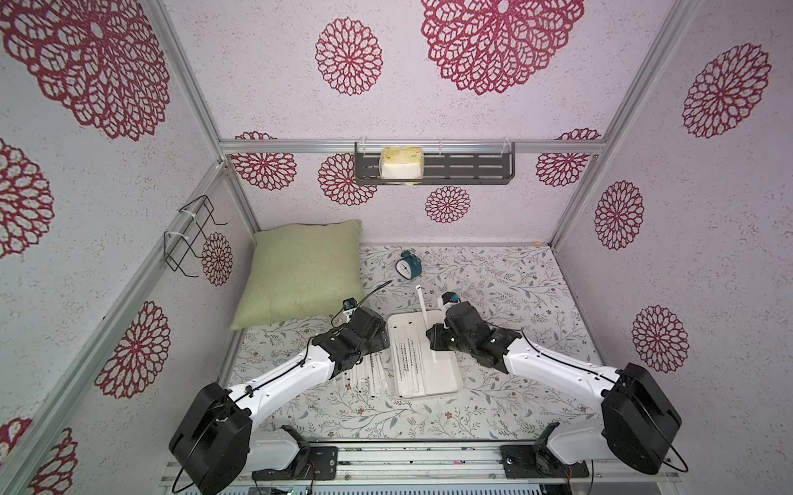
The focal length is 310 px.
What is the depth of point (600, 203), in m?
1.018
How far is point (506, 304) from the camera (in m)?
1.066
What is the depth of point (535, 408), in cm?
84.3
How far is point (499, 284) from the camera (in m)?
1.121
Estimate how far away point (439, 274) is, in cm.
115.4
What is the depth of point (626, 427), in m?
0.427
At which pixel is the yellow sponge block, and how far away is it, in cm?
(404, 165), 92.4 cm
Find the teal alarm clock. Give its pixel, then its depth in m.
(409, 266), 1.082 m
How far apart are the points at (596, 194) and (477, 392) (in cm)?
76.9
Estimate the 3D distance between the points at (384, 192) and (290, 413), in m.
0.769
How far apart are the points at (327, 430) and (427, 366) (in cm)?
32.5
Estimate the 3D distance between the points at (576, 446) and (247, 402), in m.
0.587
